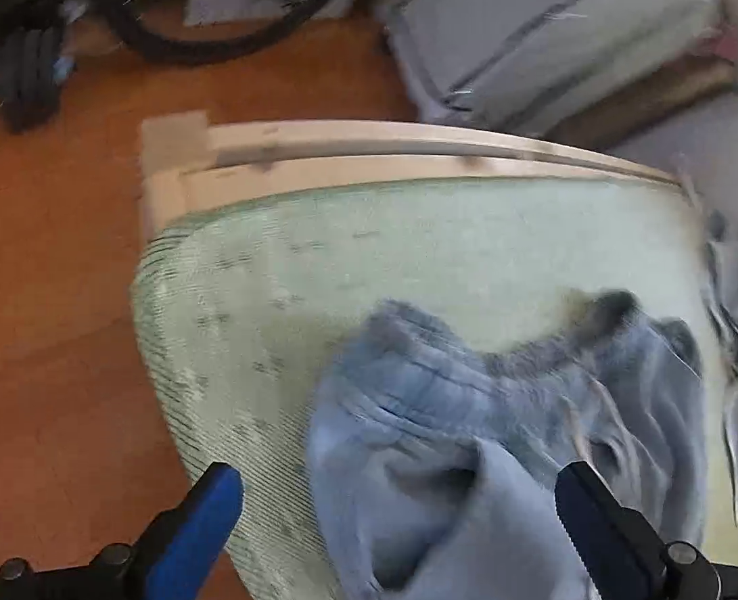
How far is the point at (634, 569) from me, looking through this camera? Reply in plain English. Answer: The point at (634, 569) appears at a camera distance of 2.3 inches.
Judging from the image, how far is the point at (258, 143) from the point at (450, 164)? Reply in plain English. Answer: The distance of the point at (258, 143) from the point at (450, 164) is about 6.6 inches.
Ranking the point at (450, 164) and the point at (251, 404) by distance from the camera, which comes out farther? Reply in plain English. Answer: Depth comparison of the point at (450, 164) and the point at (251, 404): the farther is the point at (450, 164).
